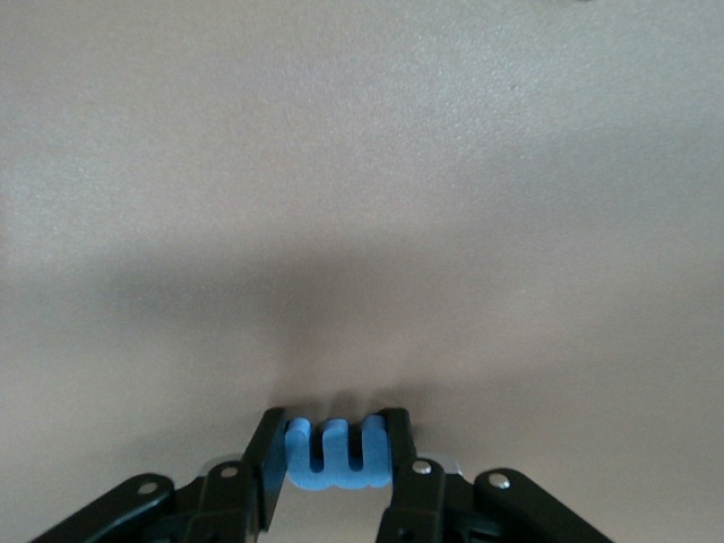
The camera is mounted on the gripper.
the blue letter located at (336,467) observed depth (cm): 14.8
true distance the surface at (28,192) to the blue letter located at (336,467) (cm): 13.6
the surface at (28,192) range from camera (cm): 14.1
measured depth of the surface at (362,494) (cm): 16.1
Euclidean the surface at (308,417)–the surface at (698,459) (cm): 14.3
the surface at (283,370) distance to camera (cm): 15.2
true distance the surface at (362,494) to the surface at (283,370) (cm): 5.6
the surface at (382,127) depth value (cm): 13.7
